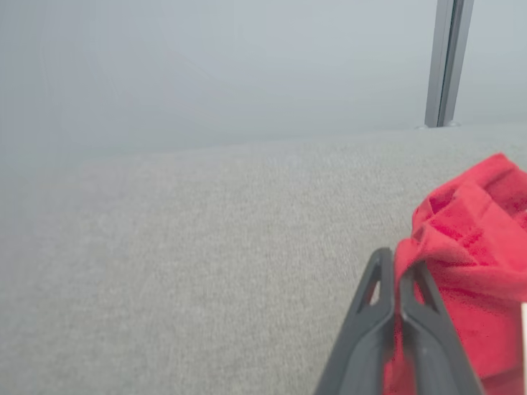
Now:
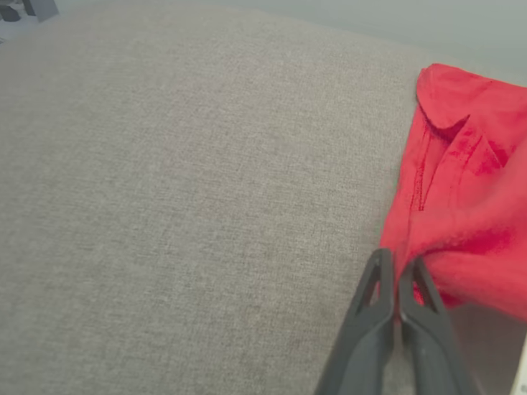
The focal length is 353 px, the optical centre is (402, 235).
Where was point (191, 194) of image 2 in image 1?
out of view
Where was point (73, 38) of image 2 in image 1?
out of view
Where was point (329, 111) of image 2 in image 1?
[148, 294]
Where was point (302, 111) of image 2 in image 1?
[108, 311]
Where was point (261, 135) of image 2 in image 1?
[44, 379]
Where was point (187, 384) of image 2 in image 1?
out of view
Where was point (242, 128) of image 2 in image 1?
[17, 377]
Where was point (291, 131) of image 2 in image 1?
[88, 354]
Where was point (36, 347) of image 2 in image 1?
out of view
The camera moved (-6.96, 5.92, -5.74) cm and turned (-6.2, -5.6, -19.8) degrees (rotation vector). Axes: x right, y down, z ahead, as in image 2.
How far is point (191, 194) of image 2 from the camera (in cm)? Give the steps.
Same point in image 1: out of view, so can't triangulate
Depth ≈ 19.7 cm
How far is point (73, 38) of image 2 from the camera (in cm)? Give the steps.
Same point in image 1: out of view, so can't triangulate
Depth ≈ 28.0 cm
